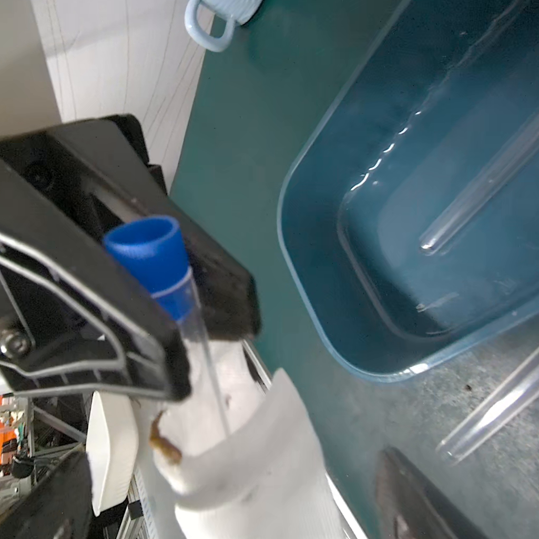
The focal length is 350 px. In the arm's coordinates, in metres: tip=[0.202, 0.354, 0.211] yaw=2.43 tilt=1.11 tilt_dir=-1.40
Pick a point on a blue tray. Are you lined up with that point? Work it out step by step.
Blue tray: pixel (311, 192)
Spot straight below the gripper: (530, 399)
Offset right in the image ~ -0.110 m
Offset up in the image ~ 0.137 m
Image right, in the arm's axes = (cos(yaw), sin(yaw)) = (cos(2.43), sin(2.43)) = (-0.757, 0.653)
Image up, in the arm's axes = (-sin(yaw), cos(yaw)) = (-0.653, -0.757)
Move = offset right * image right + offset up * image up = -0.110 * (-0.757, 0.653) + 0.137 * (-0.653, -0.757) = (-0.006, -0.176) m
Goal = tip + move = (0.202, 0.354) + (-0.006, -0.176) = (0.196, 0.178) m
Length of the move = sqrt((-0.006)**2 + (-0.176)**2) = 0.176 m
Lined up (within 0.02 m)? 0.176 >= 0.02, so no
